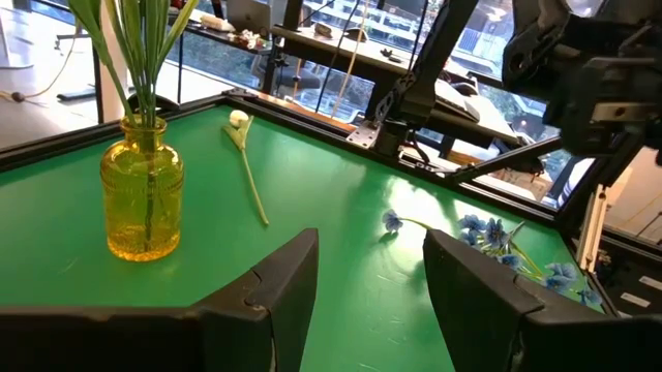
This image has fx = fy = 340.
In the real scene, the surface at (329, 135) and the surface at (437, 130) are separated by 0.490 m, point to point.
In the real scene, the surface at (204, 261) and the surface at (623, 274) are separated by 0.765 m, point to point.
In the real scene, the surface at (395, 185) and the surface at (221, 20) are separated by 2.160 m, point to point.
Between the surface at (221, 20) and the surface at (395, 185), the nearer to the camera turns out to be the surface at (395, 185).
